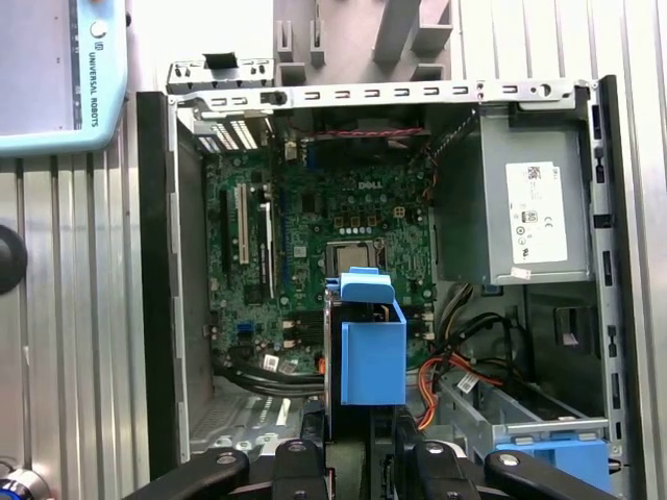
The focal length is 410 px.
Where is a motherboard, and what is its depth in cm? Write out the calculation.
Pixel: (302, 213)
Endpoints: (208, 259), (430, 253)
Size in pixels = √((430 - 208)² + (259 - 253)²) = 222 px
Actual size ≈ 24.3 cm
Depth = focal length × actual size / size in pixels = 410 × 24.3 / 222 = 44.9 cm
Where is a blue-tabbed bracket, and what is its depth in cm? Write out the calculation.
Pixel: (373, 348)
Endpoints: (341, 336), (406, 336)
Size in pixels = 406 - 341 = 65 px
Actual size ≈ 2.0 cm
Depth = focal length × actual size / size in pixels = 410 × 2.0 / 65 = 12.6 cm
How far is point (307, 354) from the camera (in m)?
0.441
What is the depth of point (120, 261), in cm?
46.3
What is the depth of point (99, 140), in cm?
42.8
